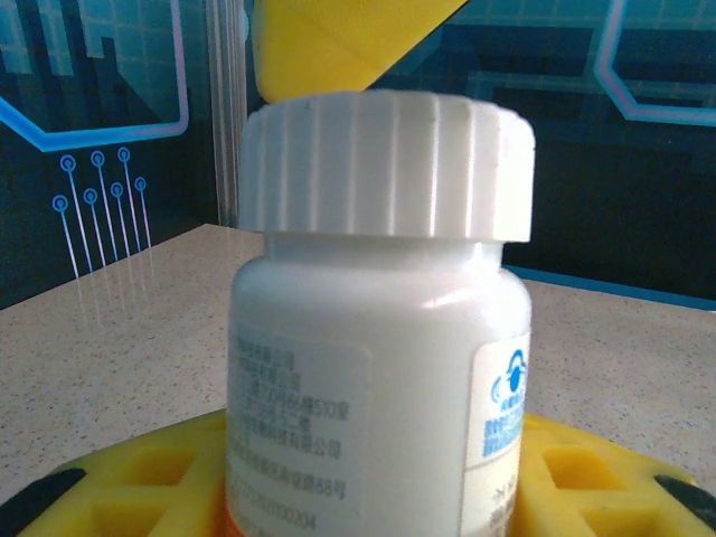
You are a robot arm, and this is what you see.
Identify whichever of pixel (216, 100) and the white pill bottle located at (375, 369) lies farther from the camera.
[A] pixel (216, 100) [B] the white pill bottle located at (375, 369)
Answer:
A
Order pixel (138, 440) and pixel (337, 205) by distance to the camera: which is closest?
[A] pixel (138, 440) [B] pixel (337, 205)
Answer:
B
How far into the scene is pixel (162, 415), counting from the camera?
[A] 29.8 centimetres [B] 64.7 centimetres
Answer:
A
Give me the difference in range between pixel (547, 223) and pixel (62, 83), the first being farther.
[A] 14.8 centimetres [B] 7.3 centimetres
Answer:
A
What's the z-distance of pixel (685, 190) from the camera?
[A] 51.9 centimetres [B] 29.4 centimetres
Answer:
A
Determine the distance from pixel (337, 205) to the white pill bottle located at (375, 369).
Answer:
1.8 centimetres
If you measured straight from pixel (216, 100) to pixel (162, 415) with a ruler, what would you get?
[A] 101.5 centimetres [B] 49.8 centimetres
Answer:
B
